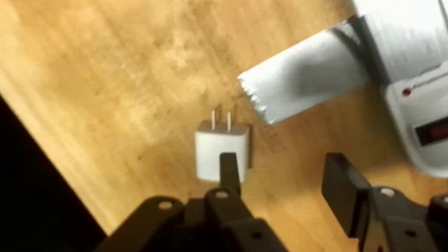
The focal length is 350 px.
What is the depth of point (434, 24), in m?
0.208
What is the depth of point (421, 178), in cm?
27.8
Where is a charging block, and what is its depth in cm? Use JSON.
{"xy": [209, 155], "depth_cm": 28.3}
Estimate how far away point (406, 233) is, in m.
0.096
